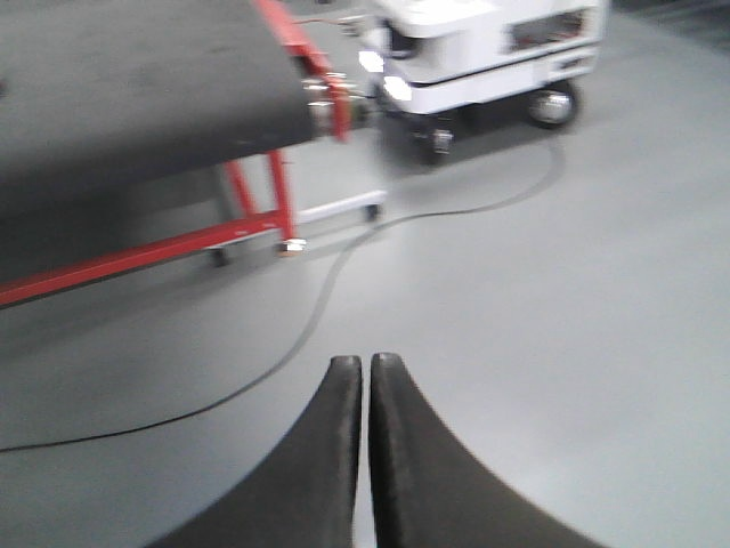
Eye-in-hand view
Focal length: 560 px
- how far between pixel (x=94, y=353) and pixel (x=542, y=331)
(in meters)
- They're about 1.05 metres apart.
- depth from camera for pixel (x=542, y=331)
(in meters)
- About 1.42 metres.
- what is distance between pixel (x=629, y=182) and pixel (x=591, y=327)
(in meters)
- Somewhere around 0.70 metres.
